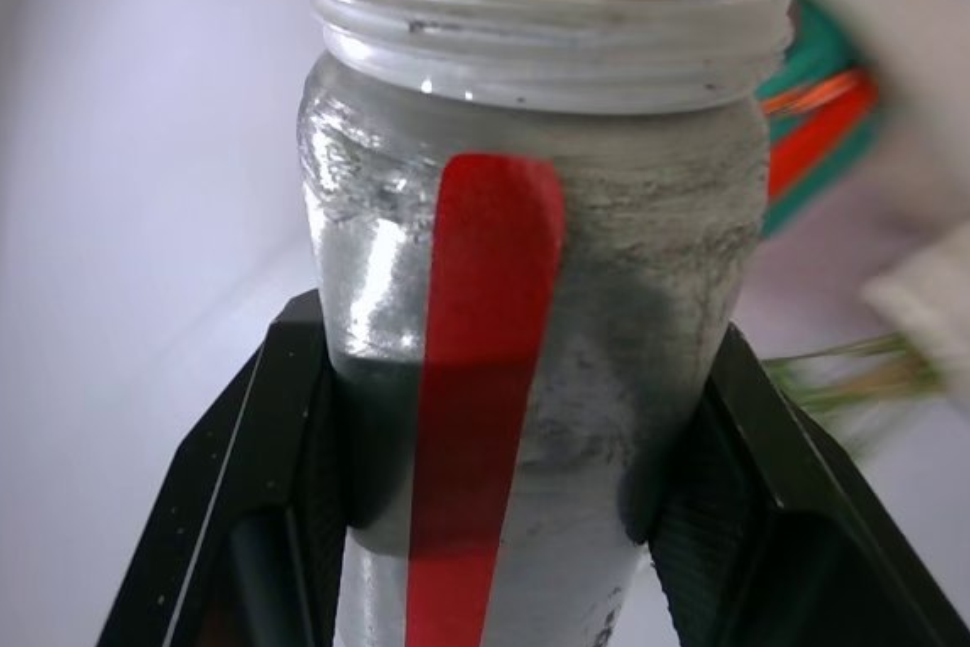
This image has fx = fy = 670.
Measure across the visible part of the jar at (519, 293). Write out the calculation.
Physical size: about 4.1 cm
Opposite edges: (319, 277), (732, 311)
Size in pixels = sqrt((732 - 319)^2 + (311 - 277)^2) = 414 px
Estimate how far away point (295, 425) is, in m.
0.063
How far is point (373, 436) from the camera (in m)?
0.069
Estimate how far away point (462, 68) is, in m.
0.055
